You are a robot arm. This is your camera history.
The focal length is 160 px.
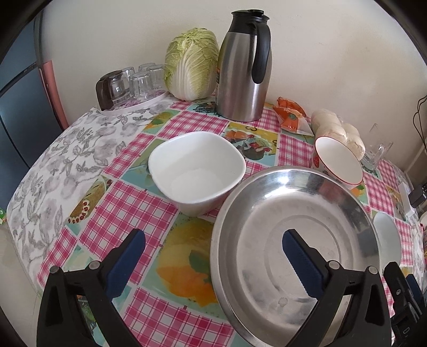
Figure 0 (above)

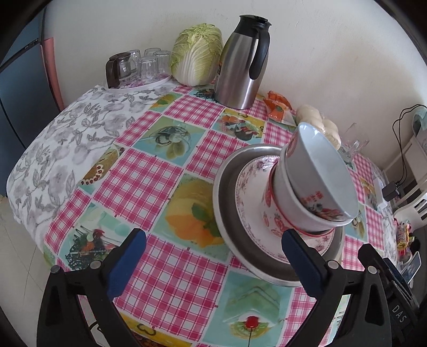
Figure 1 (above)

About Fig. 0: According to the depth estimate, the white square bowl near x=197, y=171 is 0.26 meters from the camera.
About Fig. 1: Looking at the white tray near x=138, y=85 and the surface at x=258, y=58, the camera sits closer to the surface at x=258, y=58.
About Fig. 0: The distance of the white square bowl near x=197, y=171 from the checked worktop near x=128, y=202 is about 0.12 meters.
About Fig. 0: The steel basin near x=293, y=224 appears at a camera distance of 0.19 meters.
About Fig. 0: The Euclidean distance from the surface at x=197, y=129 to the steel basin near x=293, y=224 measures 0.26 meters.
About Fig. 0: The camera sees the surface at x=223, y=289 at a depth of 0.11 meters.
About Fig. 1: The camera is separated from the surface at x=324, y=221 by 0.12 meters.
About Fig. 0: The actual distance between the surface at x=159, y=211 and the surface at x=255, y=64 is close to 0.29 meters.
